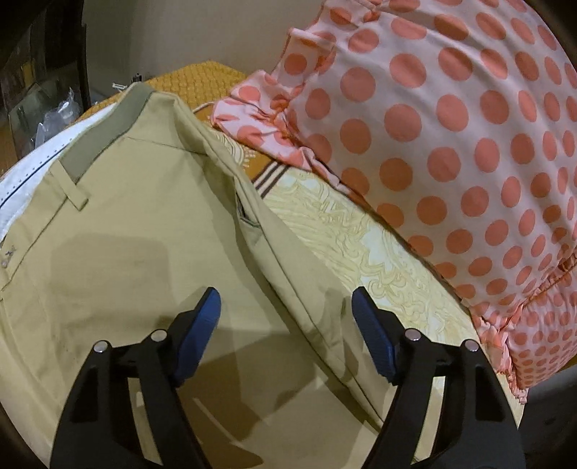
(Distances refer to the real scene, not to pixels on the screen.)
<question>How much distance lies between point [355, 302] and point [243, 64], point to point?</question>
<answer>About 33.4 centimetres apart.</answer>
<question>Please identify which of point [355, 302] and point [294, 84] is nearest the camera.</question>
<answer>Point [355, 302], it seems.</answer>
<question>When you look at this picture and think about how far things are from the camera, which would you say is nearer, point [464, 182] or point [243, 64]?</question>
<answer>Point [464, 182].</answer>
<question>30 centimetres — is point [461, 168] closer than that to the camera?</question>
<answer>yes</answer>
